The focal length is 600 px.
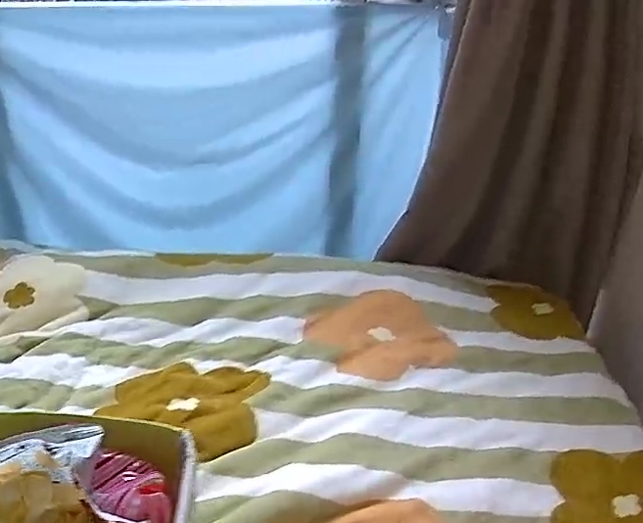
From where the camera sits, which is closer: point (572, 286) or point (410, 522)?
point (410, 522)

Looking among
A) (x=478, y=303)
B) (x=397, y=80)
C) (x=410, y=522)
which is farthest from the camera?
(x=397, y=80)

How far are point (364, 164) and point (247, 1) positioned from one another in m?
0.493

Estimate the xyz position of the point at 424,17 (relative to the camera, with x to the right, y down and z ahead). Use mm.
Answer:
(282, -604, 1400)

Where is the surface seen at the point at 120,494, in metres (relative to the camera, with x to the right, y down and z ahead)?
(-0.122, 0.144, 0.341)

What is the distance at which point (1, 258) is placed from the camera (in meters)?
1.198

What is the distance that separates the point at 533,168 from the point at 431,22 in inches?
16.56

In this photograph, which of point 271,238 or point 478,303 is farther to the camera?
point 271,238

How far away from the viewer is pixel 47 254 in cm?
119.6

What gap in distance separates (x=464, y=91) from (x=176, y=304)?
30.26 inches

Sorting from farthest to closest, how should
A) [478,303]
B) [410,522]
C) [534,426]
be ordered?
[478,303] > [534,426] > [410,522]

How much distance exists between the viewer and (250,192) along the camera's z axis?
1544 millimetres

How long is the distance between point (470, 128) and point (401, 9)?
1.143 feet

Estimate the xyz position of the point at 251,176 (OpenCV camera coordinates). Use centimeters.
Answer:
(-17.0, -21.6, 153.1)

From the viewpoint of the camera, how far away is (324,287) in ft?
3.954

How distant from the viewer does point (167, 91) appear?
4.688 ft

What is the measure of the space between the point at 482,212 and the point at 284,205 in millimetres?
504

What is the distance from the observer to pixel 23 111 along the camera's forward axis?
140.4 centimetres

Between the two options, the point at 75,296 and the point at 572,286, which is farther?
the point at 572,286

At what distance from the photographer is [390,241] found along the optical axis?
1.440 metres

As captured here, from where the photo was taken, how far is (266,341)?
3.434ft

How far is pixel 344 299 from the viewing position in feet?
3.885

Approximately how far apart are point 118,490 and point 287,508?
39.8 centimetres
